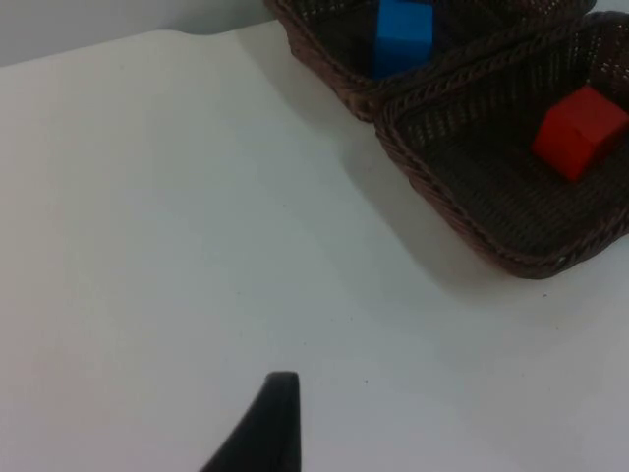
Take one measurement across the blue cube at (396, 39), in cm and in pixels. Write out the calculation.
Real size ≈ 4.9 cm
Endpoints: (376, 38), (432, 43)
Size in pixels = √((432 − 376)² + (43 − 38)²) = 56 px
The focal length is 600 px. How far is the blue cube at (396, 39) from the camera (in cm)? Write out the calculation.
Distance = focal length × real size / size in pixels = 600 × 4.9 / 56 = 52.5 cm
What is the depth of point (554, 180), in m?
0.517
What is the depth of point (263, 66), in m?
0.607
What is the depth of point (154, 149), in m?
0.542
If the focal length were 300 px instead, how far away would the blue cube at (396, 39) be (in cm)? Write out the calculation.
Distance = focal length × real size / size in pixels = 300 × 4.9 / 56 = 26.2 cm
